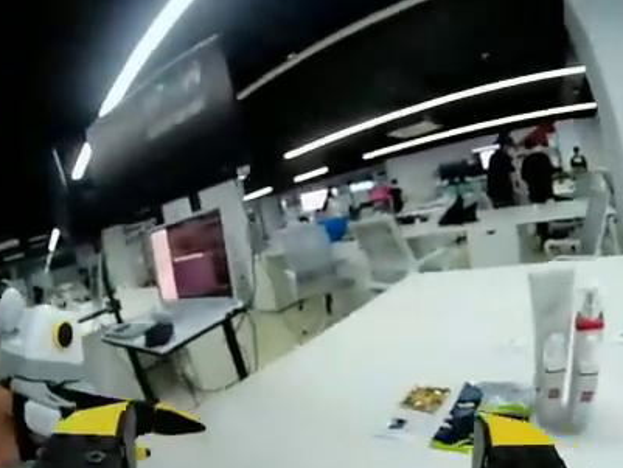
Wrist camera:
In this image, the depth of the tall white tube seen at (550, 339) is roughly 284 millimeters.
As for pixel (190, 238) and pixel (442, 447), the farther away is pixel (190, 238).
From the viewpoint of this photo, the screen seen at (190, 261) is 826 millimeters away.
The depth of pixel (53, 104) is 2085 millimeters.
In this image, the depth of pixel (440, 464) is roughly 278 millimeters.
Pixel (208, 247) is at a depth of 782 millimeters.
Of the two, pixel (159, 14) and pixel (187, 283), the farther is pixel (159, 14).
